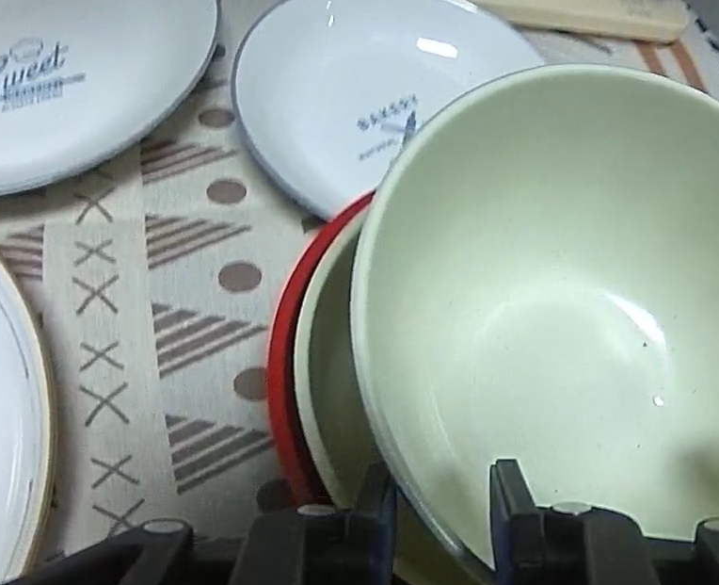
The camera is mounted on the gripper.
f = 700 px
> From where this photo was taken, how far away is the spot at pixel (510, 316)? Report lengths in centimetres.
20.3
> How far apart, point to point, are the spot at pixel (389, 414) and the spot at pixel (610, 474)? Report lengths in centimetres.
8.9
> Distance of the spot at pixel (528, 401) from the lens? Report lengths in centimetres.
19.4
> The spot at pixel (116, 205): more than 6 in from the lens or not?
yes
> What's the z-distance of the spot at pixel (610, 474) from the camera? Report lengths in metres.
0.189
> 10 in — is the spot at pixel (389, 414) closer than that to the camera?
yes
